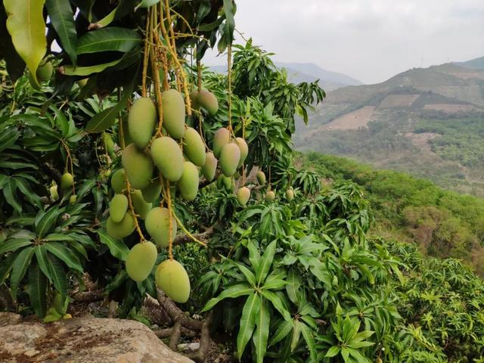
Prompt: What's the camera's distance to the mango seen at column 142, row 121?
1) 103.3 cm
2) 67.9 cm
Response: 1

Prompt: Hey, which is nearer the camera, the point at column 147, row 165 or the point at column 30, row 20?
1) the point at column 30, row 20
2) the point at column 147, row 165
Response: 1

Prompt: So how far away from us is the green leaf seen at column 108, row 40 in this picture?
1) 162.2 cm
2) 65.2 cm
3) 102.8 cm
Response: 3

Prompt: Distance from the green leaf seen at column 108, row 40 to the mango seen at column 142, row 121?
1) 16.8 cm
2) 33.2 cm
Response: 1

Prompt: Tell me how far into the scene the point at column 175, row 290 sits, measured from the camera.
1) 117.1 cm
2) 231.3 cm
3) 30.0 cm
4) 59.3 cm
Response: 1

Prompt: What is the distance between the camera and the point at column 159, row 147?
1) 72.9 cm
2) 102.2 cm
Response: 2

